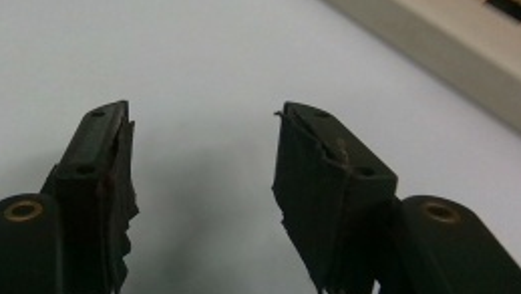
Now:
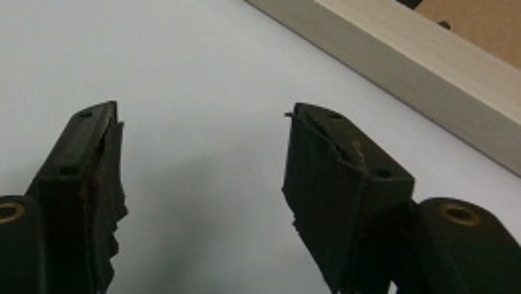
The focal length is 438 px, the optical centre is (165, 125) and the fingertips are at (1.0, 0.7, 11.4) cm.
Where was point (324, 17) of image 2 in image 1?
[421, 28]
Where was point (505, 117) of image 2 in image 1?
out of view
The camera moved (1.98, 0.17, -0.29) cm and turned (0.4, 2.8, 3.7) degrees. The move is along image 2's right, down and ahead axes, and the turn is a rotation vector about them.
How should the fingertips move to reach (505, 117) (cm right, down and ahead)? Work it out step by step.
In image 1: out of view, so can't triangulate
Estimated depth: about 14.3 cm
Right of the camera: about 11.3 cm
Down from the camera: about -0.2 cm
From the fingertips = (right, down, depth) - fingertips = (11.3, -0.2, 14.3) - (1.0, 0.7, 11.4) = (10.3, -0.9, 2.9) cm
Would the fingertips close on that exact spot? no
